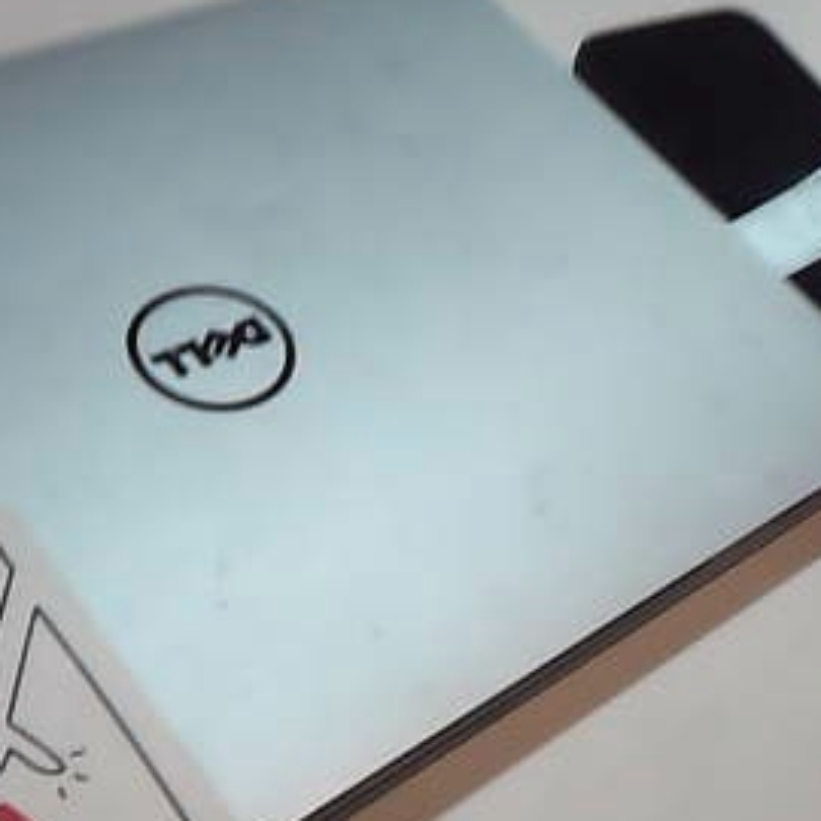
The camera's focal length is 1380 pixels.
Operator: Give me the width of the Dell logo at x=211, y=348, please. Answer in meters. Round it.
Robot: About 0.04 meters
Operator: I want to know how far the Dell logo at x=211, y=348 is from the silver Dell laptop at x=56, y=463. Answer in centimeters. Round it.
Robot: About 5 centimeters
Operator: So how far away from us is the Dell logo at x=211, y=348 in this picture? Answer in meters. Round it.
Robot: About 0.34 meters
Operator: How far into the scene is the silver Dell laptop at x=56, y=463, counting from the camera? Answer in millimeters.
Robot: About 307 millimeters
